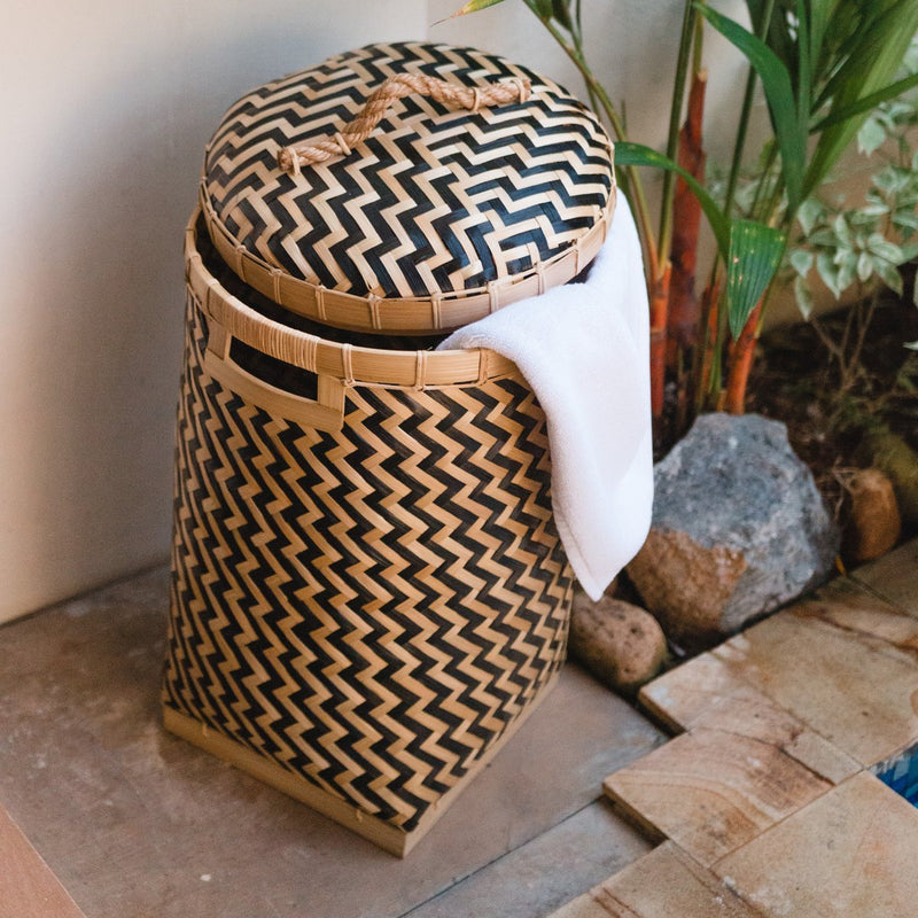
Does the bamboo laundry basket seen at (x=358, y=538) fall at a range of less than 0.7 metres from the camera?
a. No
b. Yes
a
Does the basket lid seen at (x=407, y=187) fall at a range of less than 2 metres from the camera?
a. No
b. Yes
b
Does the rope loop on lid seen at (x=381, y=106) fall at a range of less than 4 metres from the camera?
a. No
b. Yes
b
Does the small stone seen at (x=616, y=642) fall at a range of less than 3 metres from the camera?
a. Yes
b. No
a
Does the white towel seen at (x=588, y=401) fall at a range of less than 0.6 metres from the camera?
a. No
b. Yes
a
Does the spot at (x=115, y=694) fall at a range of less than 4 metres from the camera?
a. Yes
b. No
a
